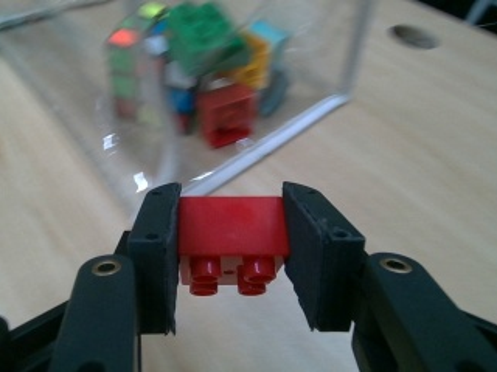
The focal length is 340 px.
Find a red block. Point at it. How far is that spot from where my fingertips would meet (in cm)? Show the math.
Where the fingertips would meet: at (229, 205), depth ≈ 11.2 cm
Red block: at (233, 250), depth ≈ 8.8 cm
Ahead = object depth − fingertip depth = 8.8 − 11.2 = -2.4 cm
Right of the fingertips ≈ -0.1 cm
Down from the fingertips ≈ 1.0 cm
Straight-line distance = √(ahead² + right² + down²) = √((-2.4)² + (-0.1)² + 1.0²) = 2.6 cm
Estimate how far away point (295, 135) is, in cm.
24.3
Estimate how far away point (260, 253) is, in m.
0.088
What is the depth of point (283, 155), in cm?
23.0
